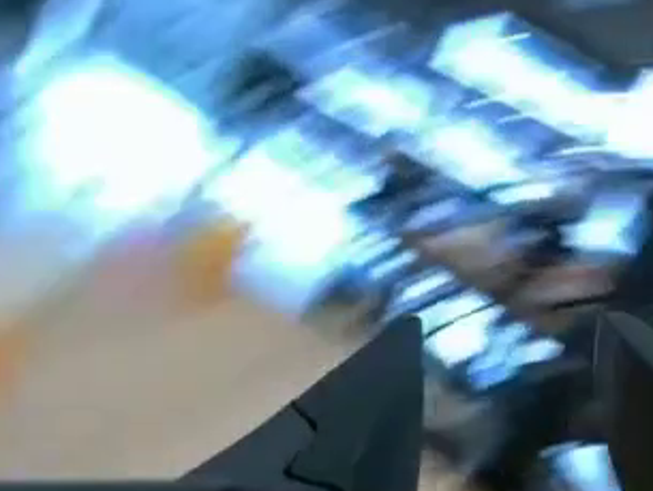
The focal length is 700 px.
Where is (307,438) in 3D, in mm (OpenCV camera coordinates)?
(-2, 19, 69)

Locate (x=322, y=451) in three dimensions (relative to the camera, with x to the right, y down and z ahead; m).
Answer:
(0.000, 0.019, 0.066)

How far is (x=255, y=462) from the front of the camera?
0.212 ft

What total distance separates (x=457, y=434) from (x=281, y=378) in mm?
435

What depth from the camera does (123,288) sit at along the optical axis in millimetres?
461

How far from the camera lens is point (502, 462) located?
0.768 m

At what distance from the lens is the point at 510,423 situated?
30.51 inches

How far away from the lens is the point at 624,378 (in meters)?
0.086

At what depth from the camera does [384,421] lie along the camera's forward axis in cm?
7.4

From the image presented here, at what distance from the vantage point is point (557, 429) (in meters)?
0.755

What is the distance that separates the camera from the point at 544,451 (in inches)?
29.79

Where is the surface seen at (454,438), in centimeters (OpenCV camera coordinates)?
(15.3, 22.7, 81.0)

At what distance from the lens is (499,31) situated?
2.370 meters
